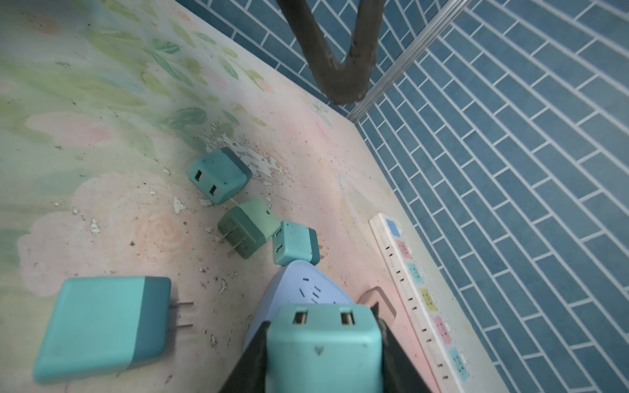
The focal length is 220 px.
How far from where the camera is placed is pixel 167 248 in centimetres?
16.8

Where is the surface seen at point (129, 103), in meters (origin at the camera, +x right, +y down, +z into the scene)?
(-0.182, -0.090, 0.214)

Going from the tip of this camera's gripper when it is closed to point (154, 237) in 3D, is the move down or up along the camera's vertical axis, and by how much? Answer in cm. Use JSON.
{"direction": "up", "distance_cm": 2.7}

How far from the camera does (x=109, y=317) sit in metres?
0.109

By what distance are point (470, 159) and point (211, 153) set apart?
62.8cm

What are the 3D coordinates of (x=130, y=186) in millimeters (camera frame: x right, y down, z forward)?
(-148, -12, 174)

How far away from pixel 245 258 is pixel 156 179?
3.93 inches

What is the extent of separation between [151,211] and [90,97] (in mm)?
114

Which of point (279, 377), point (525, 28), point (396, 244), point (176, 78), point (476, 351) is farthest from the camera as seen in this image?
point (525, 28)

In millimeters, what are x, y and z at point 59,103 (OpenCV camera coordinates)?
(-201, -73, 172)

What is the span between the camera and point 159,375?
0.419 feet

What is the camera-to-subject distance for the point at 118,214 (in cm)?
15.9

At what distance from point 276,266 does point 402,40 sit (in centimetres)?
75.3

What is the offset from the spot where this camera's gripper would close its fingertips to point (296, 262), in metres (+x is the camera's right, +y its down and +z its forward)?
(-0.020, 0.002, 0.114)

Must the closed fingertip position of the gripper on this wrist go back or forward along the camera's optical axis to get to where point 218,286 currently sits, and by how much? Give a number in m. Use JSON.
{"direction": "forward", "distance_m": 0.084}

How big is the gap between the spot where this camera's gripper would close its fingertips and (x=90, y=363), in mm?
105

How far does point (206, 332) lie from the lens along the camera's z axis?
156 mm

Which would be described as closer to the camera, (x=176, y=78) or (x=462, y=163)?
(x=176, y=78)

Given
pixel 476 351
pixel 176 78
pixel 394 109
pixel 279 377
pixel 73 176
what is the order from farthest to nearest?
pixel 394 109 → pixel 476 351 → pixel 176 78 → pixel 73 176 → pixel 279 377

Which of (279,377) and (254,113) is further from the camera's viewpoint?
(254,113)

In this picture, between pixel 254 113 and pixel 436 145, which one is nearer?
pixel 254 113

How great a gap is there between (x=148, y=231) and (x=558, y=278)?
699 millimetres

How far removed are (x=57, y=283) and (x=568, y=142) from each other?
77.1cm

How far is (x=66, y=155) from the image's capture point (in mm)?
157

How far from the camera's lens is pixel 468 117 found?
595 mm

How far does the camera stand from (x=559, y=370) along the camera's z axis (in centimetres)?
43.9

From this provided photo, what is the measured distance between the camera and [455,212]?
594mm
